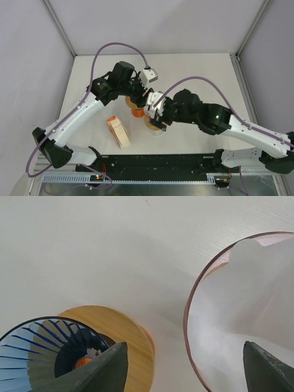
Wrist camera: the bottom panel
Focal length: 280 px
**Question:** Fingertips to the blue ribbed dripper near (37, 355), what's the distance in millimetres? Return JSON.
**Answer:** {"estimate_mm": 142}

